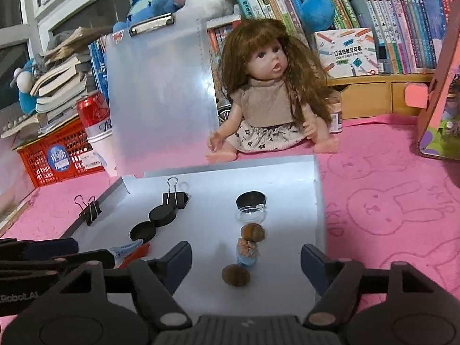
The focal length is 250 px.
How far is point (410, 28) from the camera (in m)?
0.372
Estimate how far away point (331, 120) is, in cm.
40.2
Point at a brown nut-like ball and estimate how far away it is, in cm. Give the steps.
Position in the image: (252, 232)
Edges: (240, 232), (264, 232)
Size in pixels = 264 - 240 = 24 px
Actual size ≈ 2.2 cm
Distance from the camera = focal length × actual size / size in pixels = 250 × 2.2 / 24 = 22.9 cm
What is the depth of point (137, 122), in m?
0.447
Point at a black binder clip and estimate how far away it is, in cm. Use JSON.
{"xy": [90, 213], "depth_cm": 29.8}
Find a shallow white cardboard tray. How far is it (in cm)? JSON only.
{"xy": [290, 181], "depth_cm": 31.2}
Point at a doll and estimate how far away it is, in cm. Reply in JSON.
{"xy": [273, 78], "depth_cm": 37.1}
